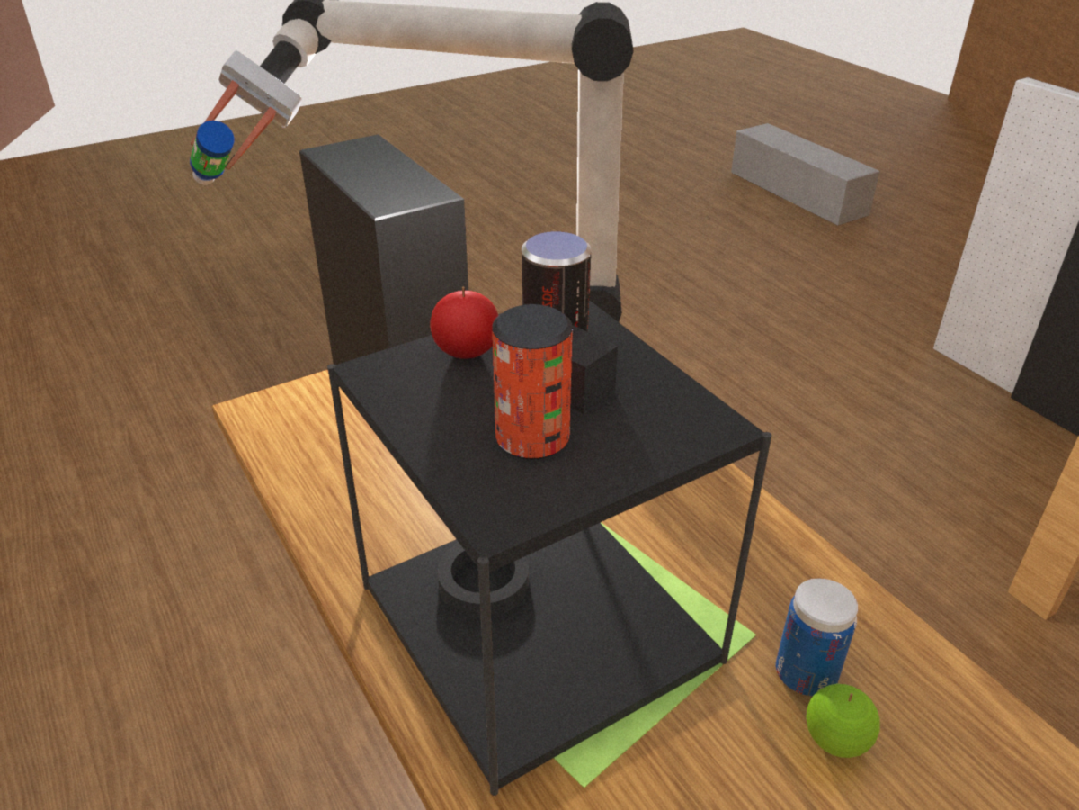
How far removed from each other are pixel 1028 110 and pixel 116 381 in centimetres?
294.3

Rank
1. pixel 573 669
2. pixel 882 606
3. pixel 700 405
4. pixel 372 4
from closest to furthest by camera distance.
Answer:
pixel 700 405 → pixel 573 669 → pixel 882 606 → pixel 372 4

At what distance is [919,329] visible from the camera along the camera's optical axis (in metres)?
3.28

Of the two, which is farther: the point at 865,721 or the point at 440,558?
the point at 440,558

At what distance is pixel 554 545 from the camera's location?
3.724 ft

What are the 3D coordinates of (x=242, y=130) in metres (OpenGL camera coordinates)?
(-1.602, 1.476, -4.890)

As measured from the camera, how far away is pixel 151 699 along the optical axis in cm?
201.9

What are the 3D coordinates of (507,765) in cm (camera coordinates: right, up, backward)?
(-3.1, -35.5, -89.4)

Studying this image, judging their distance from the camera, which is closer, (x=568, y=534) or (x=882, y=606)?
(x=568, y=534)

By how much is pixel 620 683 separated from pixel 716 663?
0.12 metres

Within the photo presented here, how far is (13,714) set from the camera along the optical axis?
1.99 meters

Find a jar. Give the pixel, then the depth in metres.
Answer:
(816, 635), 0.920 metres

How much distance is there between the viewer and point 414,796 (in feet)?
6.02

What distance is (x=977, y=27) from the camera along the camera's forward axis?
4.97m

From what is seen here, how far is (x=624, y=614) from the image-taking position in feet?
3.44

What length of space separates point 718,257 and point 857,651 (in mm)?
2860

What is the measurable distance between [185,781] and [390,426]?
1406 mm

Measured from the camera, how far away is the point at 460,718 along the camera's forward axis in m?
0.94
